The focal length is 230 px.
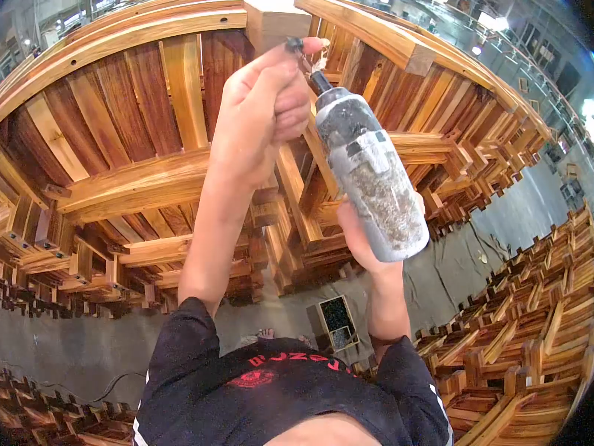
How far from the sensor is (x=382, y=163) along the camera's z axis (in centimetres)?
13.1

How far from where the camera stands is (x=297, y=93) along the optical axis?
0.158 m

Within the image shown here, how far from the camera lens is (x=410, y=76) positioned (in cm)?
35.6

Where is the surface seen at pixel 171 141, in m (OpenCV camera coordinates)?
(-0.216, -0.142, 0.335)

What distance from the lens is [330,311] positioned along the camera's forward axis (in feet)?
4.714

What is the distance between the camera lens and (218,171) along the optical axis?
0.560 feet

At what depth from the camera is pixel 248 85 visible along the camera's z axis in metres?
0.155

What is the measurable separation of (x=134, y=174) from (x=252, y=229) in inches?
13.29

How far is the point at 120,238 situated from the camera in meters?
0.512

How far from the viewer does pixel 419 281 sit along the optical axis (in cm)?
167.3

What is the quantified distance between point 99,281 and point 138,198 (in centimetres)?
74.2

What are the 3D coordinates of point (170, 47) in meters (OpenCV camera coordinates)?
(-0.159, -0.227, 0.195)

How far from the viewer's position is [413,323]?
1.526 meters

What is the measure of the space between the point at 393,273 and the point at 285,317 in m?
1.339

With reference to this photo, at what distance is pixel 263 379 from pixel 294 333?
128.3 cm

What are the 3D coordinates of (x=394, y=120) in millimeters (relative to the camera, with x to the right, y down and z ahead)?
(236, -242, 473)

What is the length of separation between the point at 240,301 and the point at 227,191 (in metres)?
1.405
